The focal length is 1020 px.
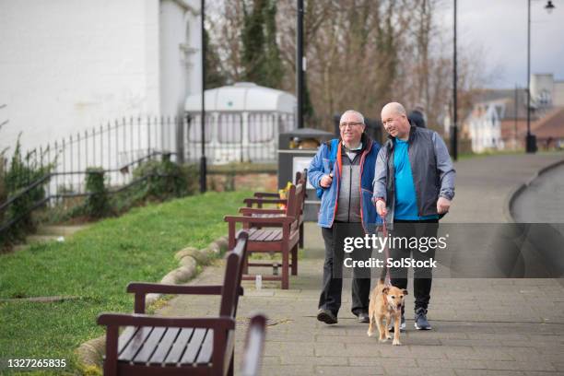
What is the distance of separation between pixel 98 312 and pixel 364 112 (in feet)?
112

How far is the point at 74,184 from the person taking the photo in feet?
96.3

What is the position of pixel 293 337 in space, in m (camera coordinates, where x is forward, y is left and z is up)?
(8.12, -0.09, -1.19)

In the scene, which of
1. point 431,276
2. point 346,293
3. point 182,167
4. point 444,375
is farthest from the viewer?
point 182,167

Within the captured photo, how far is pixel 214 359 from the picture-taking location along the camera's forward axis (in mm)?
5051

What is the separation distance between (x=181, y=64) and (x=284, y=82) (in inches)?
437

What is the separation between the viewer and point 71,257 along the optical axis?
13703mm

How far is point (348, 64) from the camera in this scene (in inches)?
1662

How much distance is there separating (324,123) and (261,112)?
2290 millimetres

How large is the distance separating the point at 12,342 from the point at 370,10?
39.9 m

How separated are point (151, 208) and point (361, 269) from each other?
13085 millimetres

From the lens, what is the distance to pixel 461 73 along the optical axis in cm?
6003

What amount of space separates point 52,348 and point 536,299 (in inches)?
196

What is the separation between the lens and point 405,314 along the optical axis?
9273 millimetres

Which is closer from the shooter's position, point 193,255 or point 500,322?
point 500,322

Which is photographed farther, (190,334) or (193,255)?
(193,255)

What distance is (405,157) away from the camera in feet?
27.6

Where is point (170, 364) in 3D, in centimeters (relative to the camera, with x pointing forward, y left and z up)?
(505, 55, -87)

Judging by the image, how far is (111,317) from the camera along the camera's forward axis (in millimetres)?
5164

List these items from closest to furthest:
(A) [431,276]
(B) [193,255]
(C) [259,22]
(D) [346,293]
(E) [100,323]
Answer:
(E) [100,323], (A) [431,276], (D) [346,293], (B) [193,255], (C) [259,22]

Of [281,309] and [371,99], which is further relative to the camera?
[371,99]

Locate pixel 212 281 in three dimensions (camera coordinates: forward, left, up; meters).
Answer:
(11.17, 0.76, -1.02)

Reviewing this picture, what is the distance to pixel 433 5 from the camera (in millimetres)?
51938
